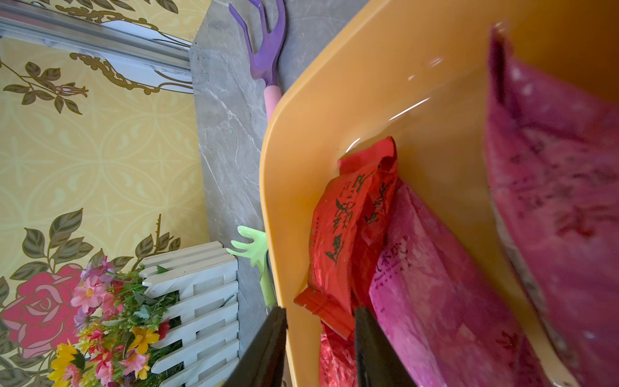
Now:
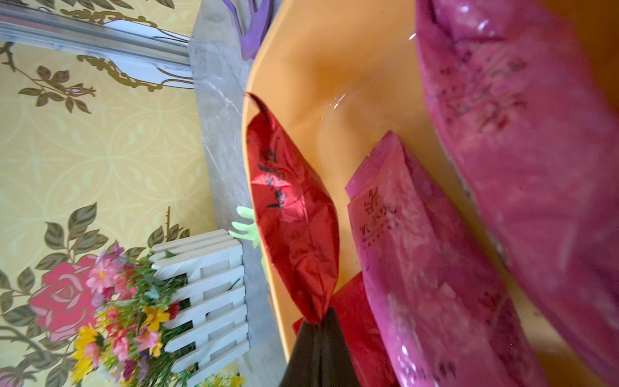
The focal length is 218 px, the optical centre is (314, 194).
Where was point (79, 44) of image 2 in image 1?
[73, 42]
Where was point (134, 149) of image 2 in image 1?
[127, 153]
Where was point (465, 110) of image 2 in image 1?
[536, 204]
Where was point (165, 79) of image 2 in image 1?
[163, 83]
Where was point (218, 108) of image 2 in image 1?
[219, 118]
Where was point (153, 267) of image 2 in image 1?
[143, 284]
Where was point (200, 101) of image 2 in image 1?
[199, 107]
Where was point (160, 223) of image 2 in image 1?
[150, 231]
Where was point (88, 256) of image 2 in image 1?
[70, 266]
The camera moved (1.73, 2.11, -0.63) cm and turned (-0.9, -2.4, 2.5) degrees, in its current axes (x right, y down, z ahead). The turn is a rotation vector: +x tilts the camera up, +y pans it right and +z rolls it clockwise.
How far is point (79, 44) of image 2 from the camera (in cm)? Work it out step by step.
Same point in image 1: (73, 42)
Lens distortion: small, but non-square pixels can throw off triangulation
Estimated depth ≈ 40.2 cm
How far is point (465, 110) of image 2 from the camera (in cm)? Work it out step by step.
Same point in image 1: (536, 204)
Lens distortion: small
With the camera's turn undone = (536, 204) rotated by (0.9, 2.4, -2.5) degrees = (556, 191)
Disparity in x = 556 − 465 = 91 px
Pixels from centre = 556 − 314 = 242 px
Depth = (focal length × move right − pixels from centre × move ahead) / disparity = (218 × 1.73 − 242 × (-0.63)) / 91 = (377.14 − (-152.46)) / 91 = 529.6 / 91 = 5.8 cm
